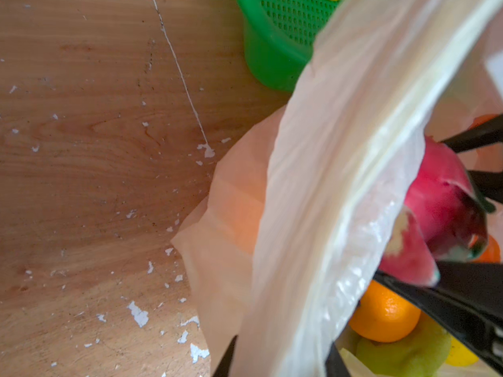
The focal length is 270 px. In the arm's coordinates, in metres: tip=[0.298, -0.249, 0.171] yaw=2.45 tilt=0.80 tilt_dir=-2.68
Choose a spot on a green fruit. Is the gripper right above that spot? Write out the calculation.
Green fruit: pixel (411, 359)
Where the gripper would land: (278, 350)
Offset right in the image ≈ 0.160 m
Offset up in the image ≈ -0.043 m
Image right, in the arm's axes = (cos(yaw), sin(yaw)) = (cos(2.45), sin(2.45)) = (-0.770, 0.638)
Image up, in the arm's axes = (-sin(yaw), cos(yaw)) = (-0.638, -0.770)
Move = offset right * image right + offset up * image up = 0.160 * (-0.770, 0.638) + (-0.043) * (-0.638, -0.770) = (-0.096, 0.135) m
New position = tip + move = (0.298, -0.249) + (-0.096, 0.135) = (0.202, -0.114) m
Length of the move = sqrt((-0.096)^2 + 0.135^2) = 0.166 m
Lined up (within 0.02 m)? 0.166 >= 0.02, so no
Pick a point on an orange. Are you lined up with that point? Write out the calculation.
Orange: pixel (384, 319)
Where the gripper would land: (278, 350)
Offset right in the image ≈ 0.139 m
Offset up in the image ≈ -0.012 m (as if seen from straight overhead; perspective puts the point's pixel above the landing spot)
Image right, in the arm's axes = (cos(yaw), sin(yaw)) = (cos(2.45), sin(2.45)) = (-0.770, 0.638)
Image up, in the arm's axes = (-sin(yaw), cos(yaw)) = (-0.638, -0.770)
Move = offset right * image right + offset up * image up = 0.139 * (-0.770, 0.638) + (-0.012) * (-0.638, -0.770) = (-0.099, 0.098) m
New position = tip + move = (0.298, -0.249) + (-0.099, 0.098) = (0.199, -0.151) m
Length of the move = sqrt((-0.099)^2 + 0.098^2) = 0.139 m
Lined up (within 0.02 m)? 0.139 >= 0.02, so no
